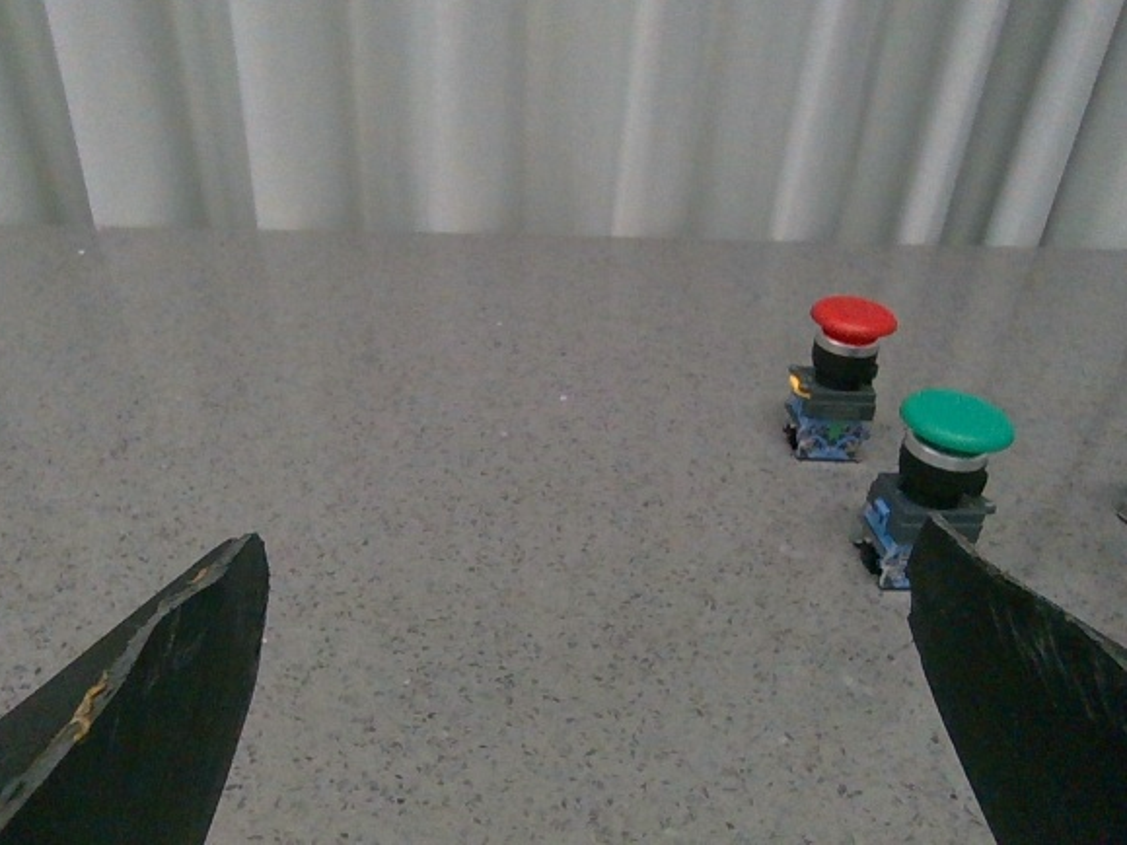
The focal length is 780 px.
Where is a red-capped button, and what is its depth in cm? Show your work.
Location: (851, 320)
Edge pixels: (814, 321), (896, 321)
Span in pixels = 896 - 814 = 82 px
Real span ≈ 3.6 cm
Distance from the camera = focal length × real span / span in pixels = 780 × 3.6 / 82 = 34.2 cm
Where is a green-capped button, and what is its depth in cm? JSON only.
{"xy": [956, 421], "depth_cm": 28.0}
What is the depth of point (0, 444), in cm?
39.4
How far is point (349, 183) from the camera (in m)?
0.697
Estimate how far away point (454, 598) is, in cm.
30.3
